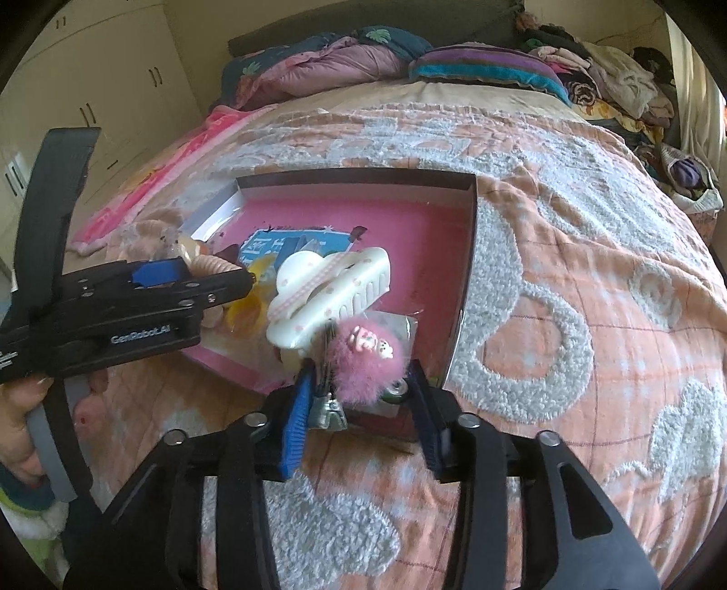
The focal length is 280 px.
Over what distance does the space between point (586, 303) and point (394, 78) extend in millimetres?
1245

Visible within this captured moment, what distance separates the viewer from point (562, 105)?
544 millimetres

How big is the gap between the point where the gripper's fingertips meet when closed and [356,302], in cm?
3.5

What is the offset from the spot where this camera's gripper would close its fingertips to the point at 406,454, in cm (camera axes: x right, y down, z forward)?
(2.3, 4.8, 0.3)

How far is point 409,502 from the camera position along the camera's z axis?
115mm

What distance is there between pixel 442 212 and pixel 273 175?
0.206 meters

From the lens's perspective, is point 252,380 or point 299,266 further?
point 252,380

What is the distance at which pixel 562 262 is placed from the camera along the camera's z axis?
18.1 cm

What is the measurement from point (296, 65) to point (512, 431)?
138.0cm

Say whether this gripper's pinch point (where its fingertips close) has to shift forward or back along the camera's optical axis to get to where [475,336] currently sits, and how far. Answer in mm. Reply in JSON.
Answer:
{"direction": "forward", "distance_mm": 35}

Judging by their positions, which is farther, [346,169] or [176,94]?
[176,94]

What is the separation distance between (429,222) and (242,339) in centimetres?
18.5

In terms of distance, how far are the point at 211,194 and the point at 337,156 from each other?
220 mm

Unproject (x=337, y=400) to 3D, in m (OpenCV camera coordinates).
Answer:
(-0.009, 0.037, 0.097)

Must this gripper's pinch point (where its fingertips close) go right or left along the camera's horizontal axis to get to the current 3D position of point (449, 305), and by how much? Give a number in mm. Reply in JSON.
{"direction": "right", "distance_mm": 58}

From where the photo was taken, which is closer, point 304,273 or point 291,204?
point 304,273

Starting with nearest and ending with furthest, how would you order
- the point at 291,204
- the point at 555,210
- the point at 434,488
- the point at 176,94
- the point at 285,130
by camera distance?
the point at 434,488, the point at 555,210, the point at 291,204, the point at 285,130, the point at 176,94

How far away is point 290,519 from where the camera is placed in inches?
4.67

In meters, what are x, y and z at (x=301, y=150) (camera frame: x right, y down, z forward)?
(-0.104, -0.258, 0.432)

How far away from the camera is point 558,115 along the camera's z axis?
1.507ft

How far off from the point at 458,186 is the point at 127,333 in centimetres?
26.8

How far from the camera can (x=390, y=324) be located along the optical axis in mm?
163

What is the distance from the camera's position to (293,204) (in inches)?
11.98

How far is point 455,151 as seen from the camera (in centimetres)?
34.3

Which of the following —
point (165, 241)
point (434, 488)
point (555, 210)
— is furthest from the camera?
point (165, 241)

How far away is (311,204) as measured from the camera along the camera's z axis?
0.296 meters

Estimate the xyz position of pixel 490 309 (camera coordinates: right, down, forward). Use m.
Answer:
(0.086, 0.008, 0.173)
